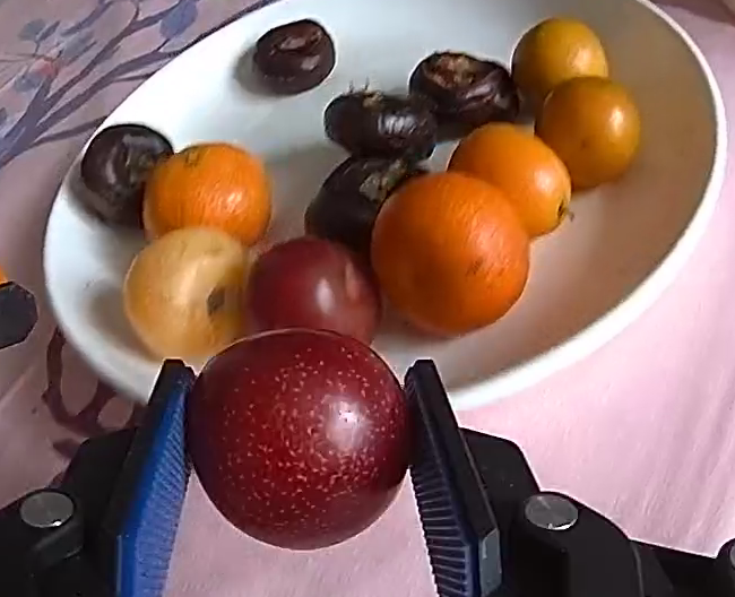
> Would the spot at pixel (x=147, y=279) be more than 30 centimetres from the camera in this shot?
No
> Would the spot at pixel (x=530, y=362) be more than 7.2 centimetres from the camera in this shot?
Yes
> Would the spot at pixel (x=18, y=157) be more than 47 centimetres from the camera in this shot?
No
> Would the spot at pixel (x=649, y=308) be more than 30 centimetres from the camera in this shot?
No
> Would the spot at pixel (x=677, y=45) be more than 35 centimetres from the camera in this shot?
No
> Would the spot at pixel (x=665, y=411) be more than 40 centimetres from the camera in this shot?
No
